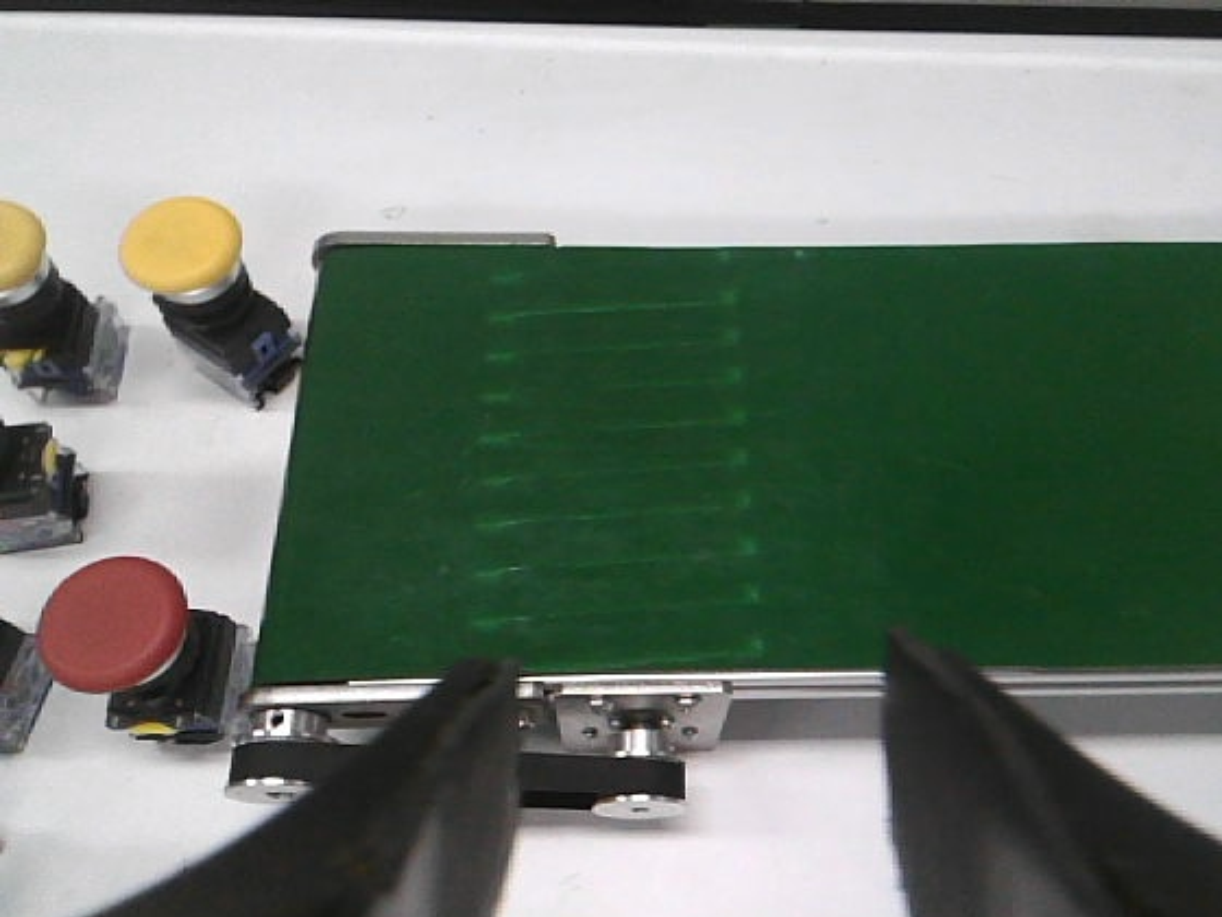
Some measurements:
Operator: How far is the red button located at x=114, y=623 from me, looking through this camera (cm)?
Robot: I'd say 28.6 centimeters.
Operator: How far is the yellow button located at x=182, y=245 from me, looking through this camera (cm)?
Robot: I'd say 34.5 centimeters.
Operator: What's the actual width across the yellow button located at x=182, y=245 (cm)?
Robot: Around 3.7 centimeters, I'd say.
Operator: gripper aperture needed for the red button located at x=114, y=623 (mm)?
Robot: Around 37 millimeters across.
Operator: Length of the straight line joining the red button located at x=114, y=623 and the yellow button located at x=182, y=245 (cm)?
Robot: Around 12.7 centimeters.
